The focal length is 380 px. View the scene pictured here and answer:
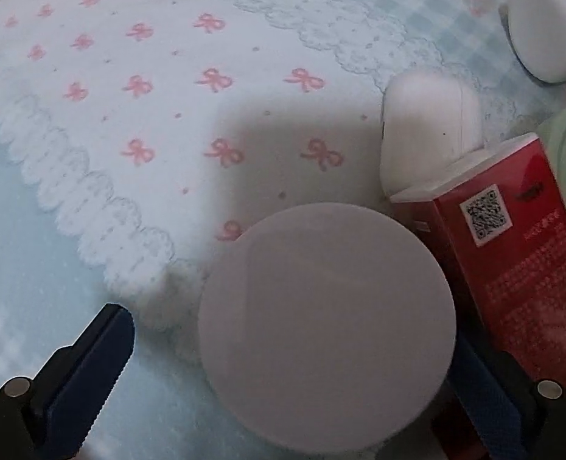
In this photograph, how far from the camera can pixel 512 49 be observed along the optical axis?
13.2 cm

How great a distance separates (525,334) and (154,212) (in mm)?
117

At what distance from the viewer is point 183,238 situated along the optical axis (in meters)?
0.111

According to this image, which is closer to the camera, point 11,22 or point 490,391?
point 490,391

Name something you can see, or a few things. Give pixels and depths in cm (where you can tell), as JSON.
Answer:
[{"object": "white case", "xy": [428, 125], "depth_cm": 10.6}, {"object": "white round lid", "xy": [325, 328]}, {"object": "blue bow-print cloth", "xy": [101, 89], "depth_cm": 12.4}, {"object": "red box", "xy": [517, 252], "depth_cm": 8.6}]

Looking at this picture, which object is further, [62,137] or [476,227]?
[62,137]

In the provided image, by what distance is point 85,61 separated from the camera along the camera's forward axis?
0.422ft

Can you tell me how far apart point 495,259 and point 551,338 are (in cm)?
3.3

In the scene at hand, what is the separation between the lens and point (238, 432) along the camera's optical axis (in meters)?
0.106

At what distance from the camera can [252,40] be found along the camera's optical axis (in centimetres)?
13.3

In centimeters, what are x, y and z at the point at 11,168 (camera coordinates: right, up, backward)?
(-11.4, 2.4, -12.6)

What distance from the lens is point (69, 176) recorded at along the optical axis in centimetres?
11.9

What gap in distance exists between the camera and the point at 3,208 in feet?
0.404

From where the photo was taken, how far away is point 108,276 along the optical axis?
111 mm

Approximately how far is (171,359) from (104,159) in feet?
0.233

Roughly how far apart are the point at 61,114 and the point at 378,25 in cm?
13.4

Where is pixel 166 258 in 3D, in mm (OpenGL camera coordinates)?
(-35, -9, -110)

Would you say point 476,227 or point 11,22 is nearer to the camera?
point 476,227
